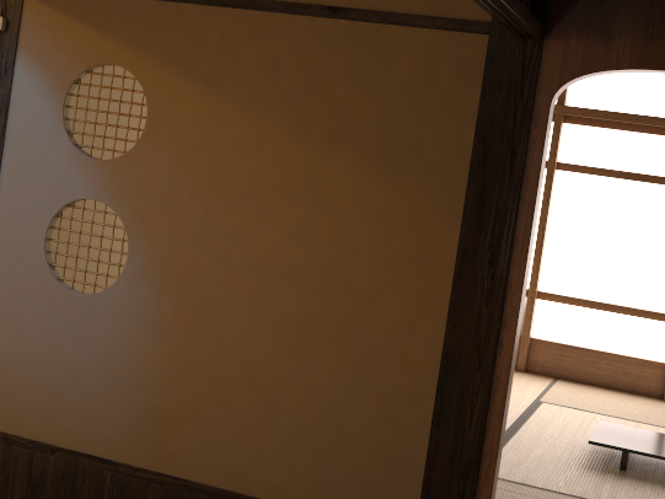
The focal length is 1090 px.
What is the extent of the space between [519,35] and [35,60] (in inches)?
86.6

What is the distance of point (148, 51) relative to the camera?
4.69m

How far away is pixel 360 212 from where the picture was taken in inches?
173

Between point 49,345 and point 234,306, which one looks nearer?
point 234,306

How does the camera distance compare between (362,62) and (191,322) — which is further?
(191,322)

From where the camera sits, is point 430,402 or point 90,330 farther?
point 90,330

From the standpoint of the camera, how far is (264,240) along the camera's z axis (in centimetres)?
453

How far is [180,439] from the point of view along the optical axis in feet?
15.4

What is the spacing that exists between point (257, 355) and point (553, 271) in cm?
824

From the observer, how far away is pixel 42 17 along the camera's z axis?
191 inches

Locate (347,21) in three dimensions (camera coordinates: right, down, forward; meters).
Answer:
(0.06, -0.93, 4.38)

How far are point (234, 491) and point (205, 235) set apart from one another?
1073 millimetres

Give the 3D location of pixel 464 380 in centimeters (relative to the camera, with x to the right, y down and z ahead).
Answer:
(51, 51, 427)

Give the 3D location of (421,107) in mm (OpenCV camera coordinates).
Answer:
(351, -563, 4293)

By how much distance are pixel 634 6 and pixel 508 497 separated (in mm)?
2342

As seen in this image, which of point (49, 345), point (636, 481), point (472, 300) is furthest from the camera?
point (636, 481)

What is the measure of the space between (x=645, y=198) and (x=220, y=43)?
848 cm

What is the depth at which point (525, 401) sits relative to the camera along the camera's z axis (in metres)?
7.32

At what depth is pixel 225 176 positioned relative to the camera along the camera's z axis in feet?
15.0

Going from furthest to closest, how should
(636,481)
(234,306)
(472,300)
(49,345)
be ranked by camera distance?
(636,481), (49,345), (234,306), (472,300)

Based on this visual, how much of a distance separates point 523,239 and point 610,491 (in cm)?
188

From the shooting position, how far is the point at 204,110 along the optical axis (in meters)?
4.61

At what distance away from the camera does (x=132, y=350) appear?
4761mm
